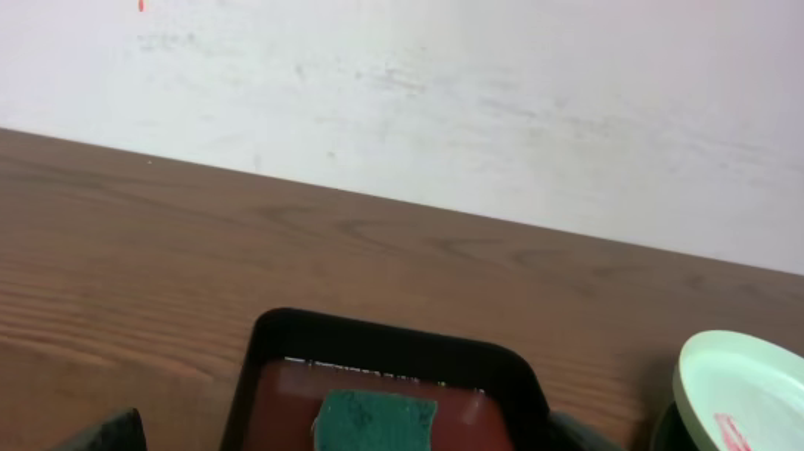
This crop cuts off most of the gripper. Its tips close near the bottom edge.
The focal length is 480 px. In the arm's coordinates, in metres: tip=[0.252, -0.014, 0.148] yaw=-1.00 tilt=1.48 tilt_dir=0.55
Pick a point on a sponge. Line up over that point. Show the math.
Sponge: pixel (373, 441)
Where the gripper would land: below the image
Gap right in the image ≈ 0.046 m
Gap up in the image ≈ 0.106 m
Image right, in the arm's axes = (cos(yaw), sin(yaw)) = (cos(-1.00), sin(-1.00)) = (0.540, -0.841)
Image up, in the arm's axes = (-sin(yaw), cos(yaw)) = (0.841, 0.540)
Move = gap right × image right + gap up × image up = 0.046 × (0.540, -0.841) + 0.106 × (0.841, 0.540) = (0.114, 0.019) m
Goal = tip + move = (0.252, -0.014) + (0.114, 0.019) = (0.366, 0.005) m
Length of the move = √(0.114² + 0.019²) = 0.116 m
Lined up before the move (within 0.02 m)? 0.116 ≥ 0.02, so no
